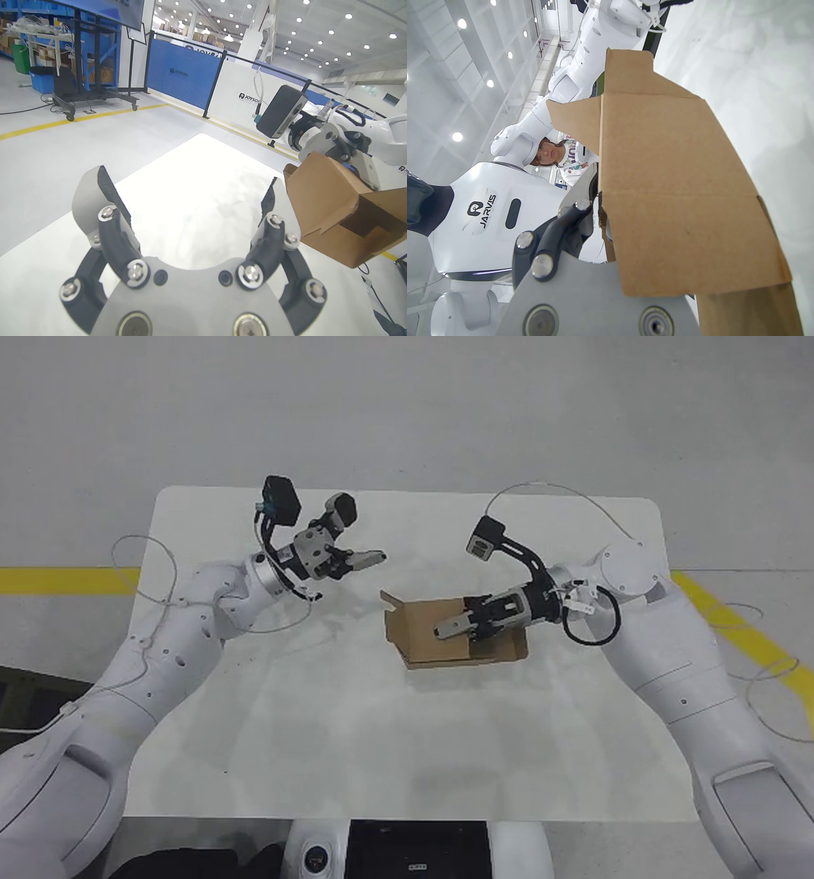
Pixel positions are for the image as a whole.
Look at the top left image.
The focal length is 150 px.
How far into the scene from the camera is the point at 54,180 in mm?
914

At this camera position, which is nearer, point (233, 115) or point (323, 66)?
point (233, 115)

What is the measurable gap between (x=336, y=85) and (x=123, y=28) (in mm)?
6451

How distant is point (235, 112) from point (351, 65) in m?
5.41

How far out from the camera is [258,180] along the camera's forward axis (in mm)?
533

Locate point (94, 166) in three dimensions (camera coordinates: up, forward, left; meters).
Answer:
(0.015, 1.141, 0.864)

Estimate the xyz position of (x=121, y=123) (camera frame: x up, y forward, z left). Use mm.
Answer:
(560, 1852, 1031)

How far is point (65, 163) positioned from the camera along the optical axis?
1061 millimetres

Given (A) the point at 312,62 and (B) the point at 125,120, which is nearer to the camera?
(B) the point at 125,120

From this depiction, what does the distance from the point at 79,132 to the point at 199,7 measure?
526.5 cm

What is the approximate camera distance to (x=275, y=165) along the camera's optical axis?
2.31 metres

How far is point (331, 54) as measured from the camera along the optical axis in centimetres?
502.7

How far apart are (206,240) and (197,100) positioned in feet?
10.51

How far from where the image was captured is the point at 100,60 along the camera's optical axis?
6.869ft

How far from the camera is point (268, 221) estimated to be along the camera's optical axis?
0.08 metres

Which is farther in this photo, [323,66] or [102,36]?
[323,66]

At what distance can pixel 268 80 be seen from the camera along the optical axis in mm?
2527
